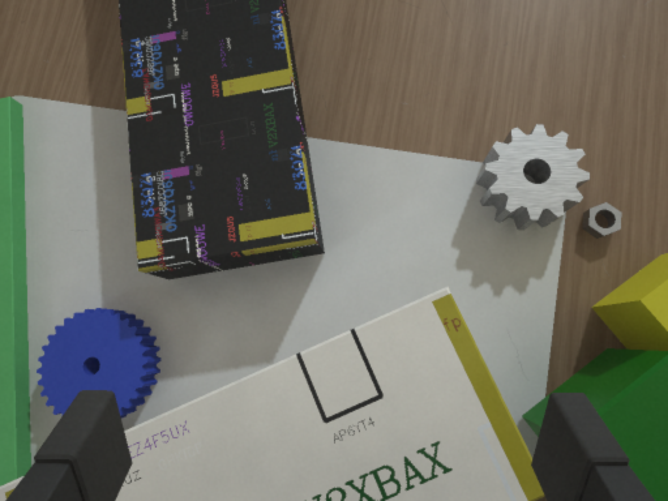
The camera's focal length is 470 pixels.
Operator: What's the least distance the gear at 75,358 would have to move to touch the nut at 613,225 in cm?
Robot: 19.5
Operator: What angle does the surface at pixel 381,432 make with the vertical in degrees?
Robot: 90
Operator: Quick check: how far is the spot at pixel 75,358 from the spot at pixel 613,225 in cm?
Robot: 23.6
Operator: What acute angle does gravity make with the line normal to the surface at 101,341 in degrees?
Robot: 0
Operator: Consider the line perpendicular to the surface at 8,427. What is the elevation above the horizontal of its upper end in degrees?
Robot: 87
